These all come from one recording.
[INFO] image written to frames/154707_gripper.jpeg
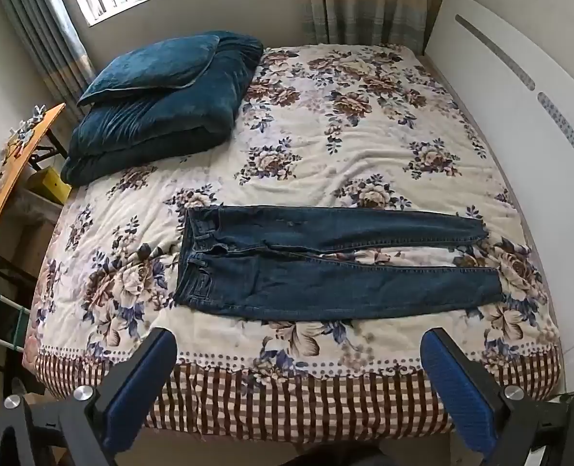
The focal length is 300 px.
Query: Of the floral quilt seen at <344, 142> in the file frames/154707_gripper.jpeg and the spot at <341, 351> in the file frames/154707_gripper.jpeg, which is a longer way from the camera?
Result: floral quilt seen at <344, 142> in the file frames/154707_gripper.jpeg
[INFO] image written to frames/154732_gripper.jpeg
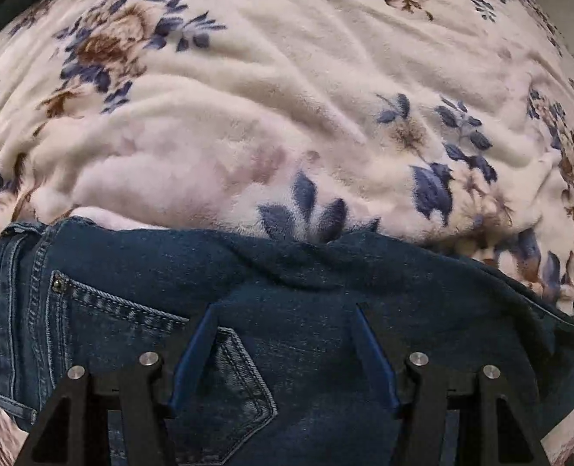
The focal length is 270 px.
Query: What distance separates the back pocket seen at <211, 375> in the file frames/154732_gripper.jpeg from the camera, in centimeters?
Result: 11.2
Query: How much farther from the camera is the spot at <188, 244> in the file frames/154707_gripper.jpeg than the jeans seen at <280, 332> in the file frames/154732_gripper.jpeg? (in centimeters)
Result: 74.0
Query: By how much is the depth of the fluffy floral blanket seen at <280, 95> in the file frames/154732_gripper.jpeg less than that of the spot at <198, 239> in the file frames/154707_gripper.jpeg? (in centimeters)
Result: 70.8
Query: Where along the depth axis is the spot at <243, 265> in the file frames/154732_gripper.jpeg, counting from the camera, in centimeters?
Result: 12.3
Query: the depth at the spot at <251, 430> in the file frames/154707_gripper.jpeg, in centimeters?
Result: 58.0
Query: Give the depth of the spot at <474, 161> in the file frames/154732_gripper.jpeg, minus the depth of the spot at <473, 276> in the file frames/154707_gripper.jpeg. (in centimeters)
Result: -54.1
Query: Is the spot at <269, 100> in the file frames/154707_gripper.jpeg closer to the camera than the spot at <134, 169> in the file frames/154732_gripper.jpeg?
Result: no
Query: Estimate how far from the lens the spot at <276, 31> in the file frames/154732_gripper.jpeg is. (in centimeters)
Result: 16.6
